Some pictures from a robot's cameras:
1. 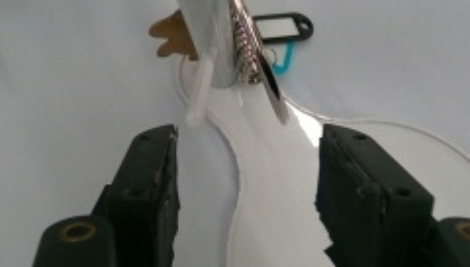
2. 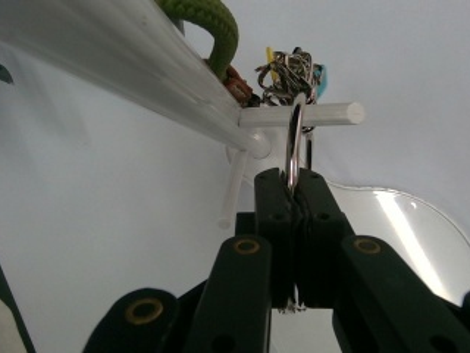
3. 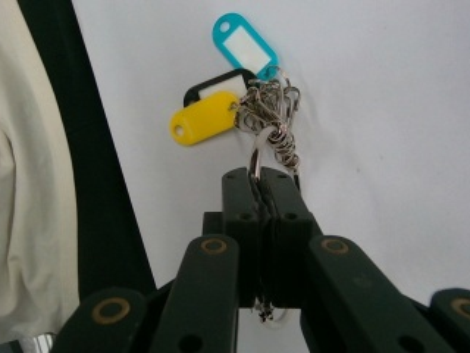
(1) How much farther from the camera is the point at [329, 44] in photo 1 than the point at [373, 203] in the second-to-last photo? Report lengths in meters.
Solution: 0.039 meters
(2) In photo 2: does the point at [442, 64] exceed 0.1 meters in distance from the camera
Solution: Yes
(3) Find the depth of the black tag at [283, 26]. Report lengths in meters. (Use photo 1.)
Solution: About 0.286 meters
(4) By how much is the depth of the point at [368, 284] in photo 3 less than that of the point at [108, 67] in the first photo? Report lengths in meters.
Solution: 0.231 meters
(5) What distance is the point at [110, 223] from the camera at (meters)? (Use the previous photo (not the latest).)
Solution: About 0.301 meters
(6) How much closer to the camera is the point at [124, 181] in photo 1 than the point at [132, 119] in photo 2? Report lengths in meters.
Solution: 0.216 meters
